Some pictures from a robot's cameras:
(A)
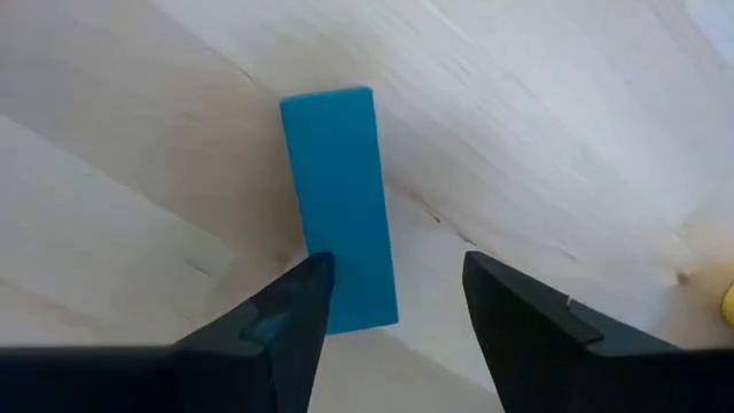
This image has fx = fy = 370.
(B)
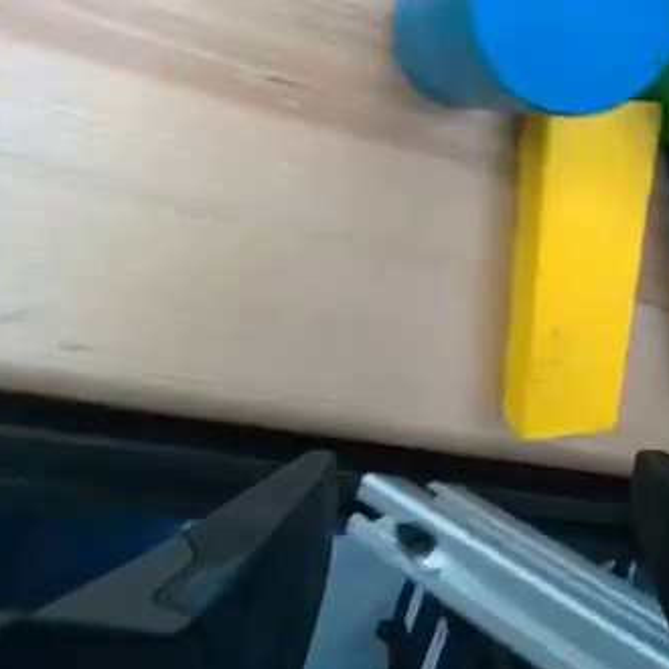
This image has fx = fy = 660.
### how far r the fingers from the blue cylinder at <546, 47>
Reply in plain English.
The Euclidean distance from the gripper fingertips to the blue cylinder at <546, 47> is 6.5 centimeters.

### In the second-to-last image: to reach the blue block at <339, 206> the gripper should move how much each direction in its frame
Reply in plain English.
Getting the fingertips onto the blue block at <339, 206> requires moving 1.8 centimeters left, 2.1 centimeters up and 0.4 centimeters back.

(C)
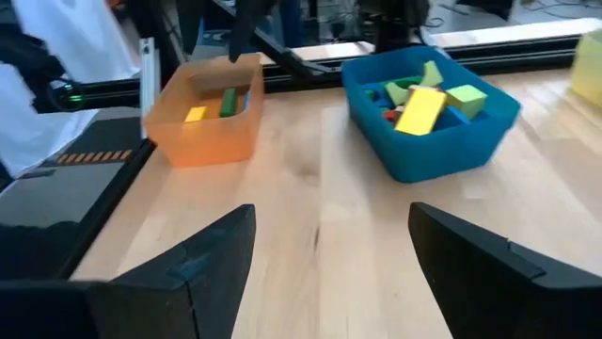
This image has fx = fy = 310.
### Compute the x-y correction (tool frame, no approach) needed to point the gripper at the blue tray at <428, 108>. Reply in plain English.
The in-plane displacement between the gripper axis and the blue tray at <428, 108> amounts to 11.0 centimeters right and 0.8 centimeters up.

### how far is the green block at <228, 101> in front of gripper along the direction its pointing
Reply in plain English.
The green block at <228, 101> lies ahead of the gripper tips, along the gripper axis, by 35.8 centimeters.

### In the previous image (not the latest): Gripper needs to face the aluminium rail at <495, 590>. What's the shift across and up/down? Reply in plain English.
Aligning the claw with the aluminium rail at <495, 590> in the gripper frame takes 0.3 centimeters right and 4.2 centimeters down.

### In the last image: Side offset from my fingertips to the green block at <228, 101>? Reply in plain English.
Centering the tool tip on the green block at <228, 101> calls for a sideways translation of 11.8 centimeters left.

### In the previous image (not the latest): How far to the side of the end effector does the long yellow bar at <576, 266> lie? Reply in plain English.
Laterally, the long yellow bar at <576, 266> lies away from the gripper tips by 2.2 centimeters right.

